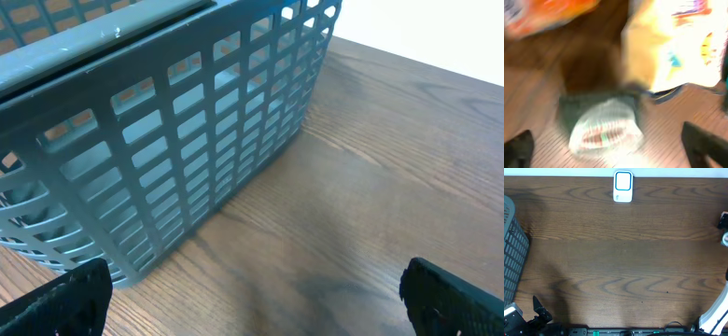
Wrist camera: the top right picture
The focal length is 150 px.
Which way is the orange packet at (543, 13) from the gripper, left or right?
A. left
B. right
A
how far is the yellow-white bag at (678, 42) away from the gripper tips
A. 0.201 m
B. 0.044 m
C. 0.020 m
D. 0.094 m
D
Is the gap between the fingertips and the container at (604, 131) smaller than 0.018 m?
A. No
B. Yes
A
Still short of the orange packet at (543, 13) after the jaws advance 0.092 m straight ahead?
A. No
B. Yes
A
